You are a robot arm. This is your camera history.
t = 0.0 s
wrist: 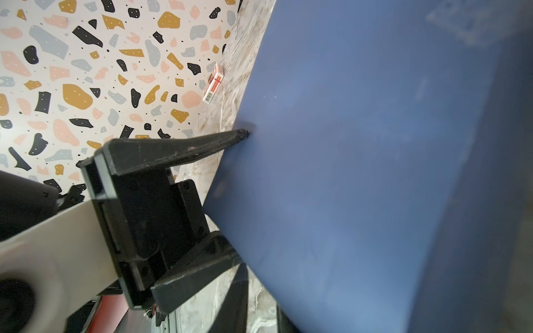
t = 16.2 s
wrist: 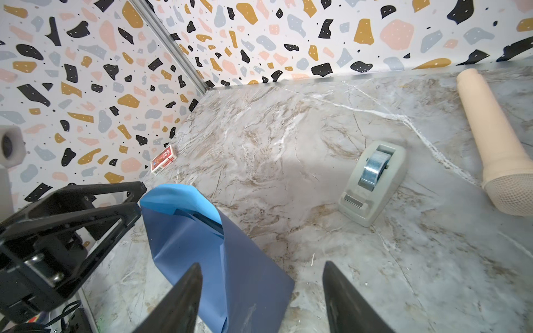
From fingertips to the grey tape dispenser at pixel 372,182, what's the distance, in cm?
around 23.3 centimeters
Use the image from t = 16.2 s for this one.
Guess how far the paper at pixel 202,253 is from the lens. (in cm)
around 22.8 centimeters
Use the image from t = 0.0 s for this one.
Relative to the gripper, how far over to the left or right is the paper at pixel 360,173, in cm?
2.5 centimeters right
